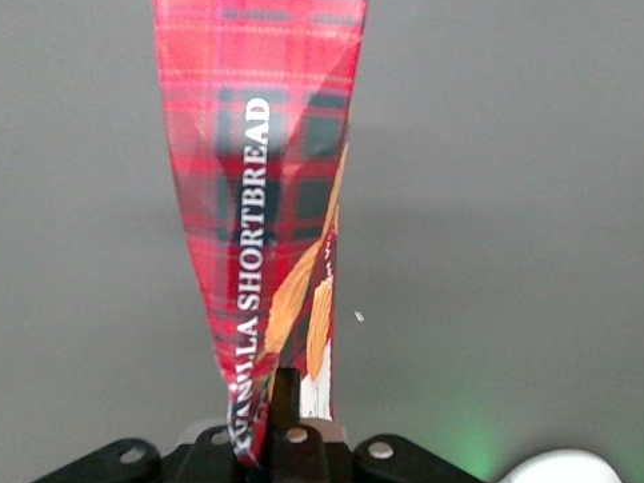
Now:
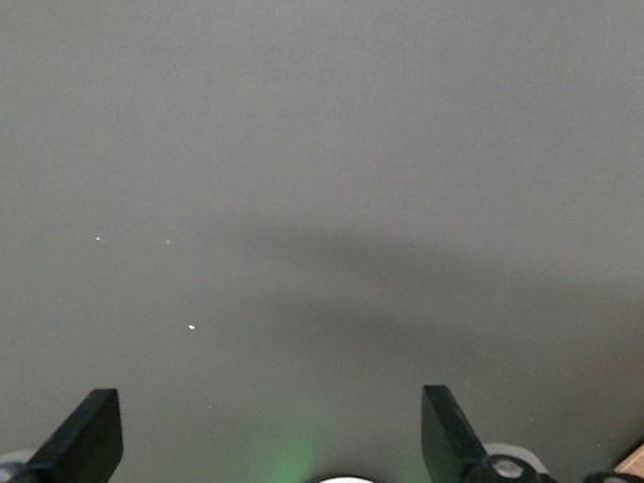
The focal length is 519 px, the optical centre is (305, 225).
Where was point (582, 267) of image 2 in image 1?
out of view
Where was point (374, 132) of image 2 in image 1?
[580, 25]
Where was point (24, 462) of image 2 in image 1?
on the gripper
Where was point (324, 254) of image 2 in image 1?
[521, 193]
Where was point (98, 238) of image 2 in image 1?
hidden
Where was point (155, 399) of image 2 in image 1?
hidden
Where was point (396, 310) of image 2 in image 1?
[609, 246]
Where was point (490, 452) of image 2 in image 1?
on the gripper
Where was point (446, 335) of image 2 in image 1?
out of view
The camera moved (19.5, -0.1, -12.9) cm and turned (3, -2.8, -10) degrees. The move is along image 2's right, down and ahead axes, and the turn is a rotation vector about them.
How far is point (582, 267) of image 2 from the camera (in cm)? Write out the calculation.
Match in image 1: out of view, so can't triangulate
Depth by eye ≈ 57.1 cm
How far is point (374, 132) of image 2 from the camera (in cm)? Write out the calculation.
Match in image 1: (580, 25)
Lens distortion: small
Corrected for the turn = (580, 25) rotated by (-3, 2.8, 10) degrees = (637, 103)
Parallax in x = 637 - 374 = 263 px
Pixels from centre = 637 - 305 = 332 px
Depth = (focal length × move right - pixels from centre × move ahead) / parallax = (519 × 19.5 - 332 × (-12.9)) / 263 = (10120.5 - (-4282.8)) / 263 = 14403.3 / 263 = 54.8 cm
